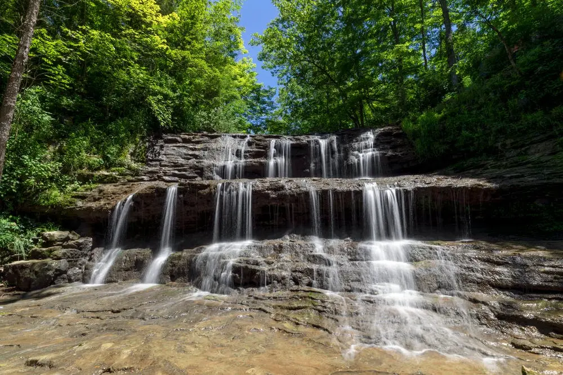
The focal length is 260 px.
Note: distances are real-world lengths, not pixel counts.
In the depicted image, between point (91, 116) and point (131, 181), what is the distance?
14.9 feet

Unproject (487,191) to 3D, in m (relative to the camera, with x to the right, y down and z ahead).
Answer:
(5.74, 0.11, 7.21)

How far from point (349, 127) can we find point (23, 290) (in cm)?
2007

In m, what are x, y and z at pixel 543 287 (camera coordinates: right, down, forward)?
(4.54, 1.73, 4.47)

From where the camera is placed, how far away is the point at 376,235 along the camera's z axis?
8.07 meters

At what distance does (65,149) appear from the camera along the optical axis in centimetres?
1074

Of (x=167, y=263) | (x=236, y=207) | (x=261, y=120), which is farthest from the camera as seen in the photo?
(x=261, y=120)

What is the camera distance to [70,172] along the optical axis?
1036cm

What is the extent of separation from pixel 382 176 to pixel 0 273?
14002 millimetres

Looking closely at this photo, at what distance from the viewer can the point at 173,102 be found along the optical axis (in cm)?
1492

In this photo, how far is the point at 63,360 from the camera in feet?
9.75

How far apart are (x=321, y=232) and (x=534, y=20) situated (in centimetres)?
1189

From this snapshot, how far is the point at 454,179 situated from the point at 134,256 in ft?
34.9

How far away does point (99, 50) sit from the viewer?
11805mm

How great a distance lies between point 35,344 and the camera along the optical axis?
3.56 meters

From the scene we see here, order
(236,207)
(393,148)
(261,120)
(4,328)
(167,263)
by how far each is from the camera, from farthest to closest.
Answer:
1. (261,120)
2. (393,148)
3. (236,207)
4. (167,263)
5. (4,328)

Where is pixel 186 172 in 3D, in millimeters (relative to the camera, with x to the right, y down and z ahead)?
(-4728, -730, 12875)

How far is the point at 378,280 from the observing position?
5.62 meters

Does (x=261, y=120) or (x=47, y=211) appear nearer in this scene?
(x=47, y=211)

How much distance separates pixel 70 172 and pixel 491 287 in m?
13.8

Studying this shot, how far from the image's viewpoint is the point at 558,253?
5.07 meters

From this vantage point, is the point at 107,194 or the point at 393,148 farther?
the point at 393,148

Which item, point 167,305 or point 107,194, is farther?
point 107,194
